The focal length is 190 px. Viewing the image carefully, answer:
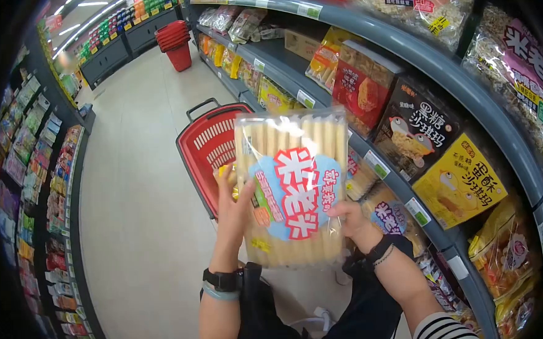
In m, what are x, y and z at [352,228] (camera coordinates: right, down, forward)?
(0.146, 0.109, 0.311)

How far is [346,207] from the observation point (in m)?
0.29

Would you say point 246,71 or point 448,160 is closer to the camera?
point 448,160

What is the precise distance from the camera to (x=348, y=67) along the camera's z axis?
36.4cm

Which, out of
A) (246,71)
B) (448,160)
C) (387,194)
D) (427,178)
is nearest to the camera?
(448,160)

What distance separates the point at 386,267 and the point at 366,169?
0.38 m

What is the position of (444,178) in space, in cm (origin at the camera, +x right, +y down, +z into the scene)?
(33.4, 1.7, 25.3)

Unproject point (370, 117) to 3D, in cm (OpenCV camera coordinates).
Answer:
(23.2, -12.3, 39.0)

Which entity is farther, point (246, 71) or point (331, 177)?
point (246, 71)

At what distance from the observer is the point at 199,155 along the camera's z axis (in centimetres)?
77.9

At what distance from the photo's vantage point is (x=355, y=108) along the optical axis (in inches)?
16.46

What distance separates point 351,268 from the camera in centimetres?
31.3

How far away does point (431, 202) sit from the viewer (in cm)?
30.9

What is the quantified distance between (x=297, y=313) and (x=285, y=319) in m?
0.07

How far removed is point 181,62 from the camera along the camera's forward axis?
1343mm

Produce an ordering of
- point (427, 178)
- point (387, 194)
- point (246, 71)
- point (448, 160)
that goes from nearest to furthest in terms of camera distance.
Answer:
point (448, 160) < point (427, 178) < point (387, 194) < point (246, 71)

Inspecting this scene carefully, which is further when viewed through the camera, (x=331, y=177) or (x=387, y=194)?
(x=387, y=194)

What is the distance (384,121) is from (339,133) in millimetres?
162

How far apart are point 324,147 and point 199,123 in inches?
22.53

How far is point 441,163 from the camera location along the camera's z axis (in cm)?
25.4

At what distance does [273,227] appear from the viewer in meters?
0.30

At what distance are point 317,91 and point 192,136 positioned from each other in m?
0.49

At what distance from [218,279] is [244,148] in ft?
0.73
